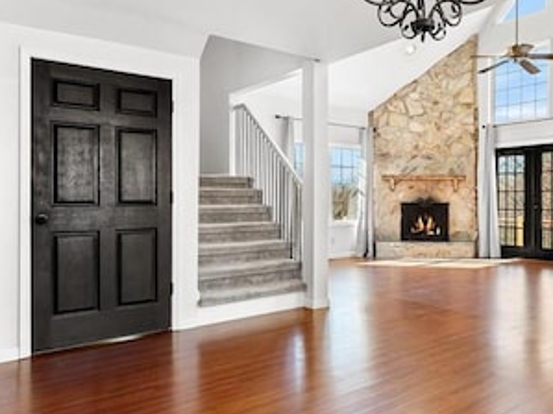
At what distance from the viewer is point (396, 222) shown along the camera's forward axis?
31.4 ft

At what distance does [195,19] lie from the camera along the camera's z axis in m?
4.23

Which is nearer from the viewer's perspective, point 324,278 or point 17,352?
point 17,352

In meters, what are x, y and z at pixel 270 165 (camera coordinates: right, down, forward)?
(0.00, -0.53, 6.48)

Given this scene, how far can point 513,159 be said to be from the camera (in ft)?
28.6

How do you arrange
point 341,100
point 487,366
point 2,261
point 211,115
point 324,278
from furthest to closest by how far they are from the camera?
point 341,100 > point 211,115 > point 324,278 > point 2,261 > point 487,366

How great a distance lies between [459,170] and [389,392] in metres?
7.29

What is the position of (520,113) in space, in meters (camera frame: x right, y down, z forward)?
(4.57, -1.76, 8.48)

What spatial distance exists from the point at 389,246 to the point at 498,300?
4.21 m

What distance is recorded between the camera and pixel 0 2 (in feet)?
13.0

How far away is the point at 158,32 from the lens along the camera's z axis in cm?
443

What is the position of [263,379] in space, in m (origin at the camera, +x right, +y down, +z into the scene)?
(-0.04, 1.10, 3.30)

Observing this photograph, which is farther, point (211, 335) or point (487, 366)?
point (211, 335)

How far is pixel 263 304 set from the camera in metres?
5.19

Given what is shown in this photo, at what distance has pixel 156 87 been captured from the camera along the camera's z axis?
4626 mm

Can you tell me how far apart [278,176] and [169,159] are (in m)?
1.82

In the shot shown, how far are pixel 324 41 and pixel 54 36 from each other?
2.10 metres

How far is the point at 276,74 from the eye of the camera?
240 inches

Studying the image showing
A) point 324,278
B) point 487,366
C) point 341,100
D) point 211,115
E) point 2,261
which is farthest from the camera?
point 341,100

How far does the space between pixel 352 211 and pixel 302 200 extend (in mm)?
4597

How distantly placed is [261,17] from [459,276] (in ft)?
15.5

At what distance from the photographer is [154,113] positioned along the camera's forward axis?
4.63 meters

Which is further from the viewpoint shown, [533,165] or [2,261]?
[533,165]
